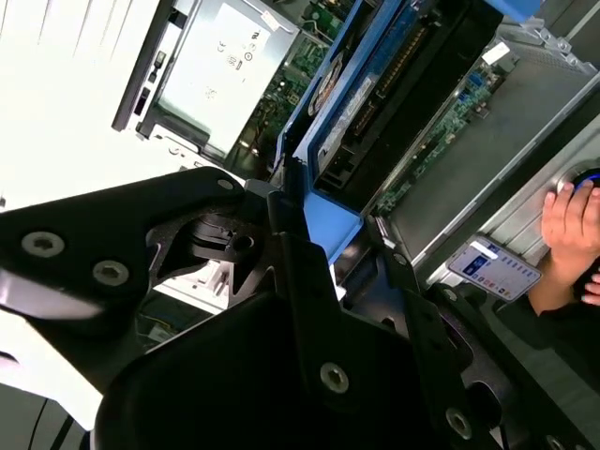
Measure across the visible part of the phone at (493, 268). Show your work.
Real size ≈ 8.0 cm
Edge pixels: (482, 288), (505, 249)
Size in the image = √((505 - 482)² + (288 - 249)²) = 45 px
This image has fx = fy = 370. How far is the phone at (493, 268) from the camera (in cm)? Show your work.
Distance = focal length · real size / size in the image = 370 · 8.0 / 45 = 65.8 cm
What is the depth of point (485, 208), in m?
0.372
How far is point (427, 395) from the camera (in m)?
0.073
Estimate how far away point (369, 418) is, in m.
0.066
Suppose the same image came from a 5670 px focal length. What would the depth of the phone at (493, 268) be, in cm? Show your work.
Distance = focal length · real size / size in the image = 5670 · 8.0 / 45 = 1008.0 cm
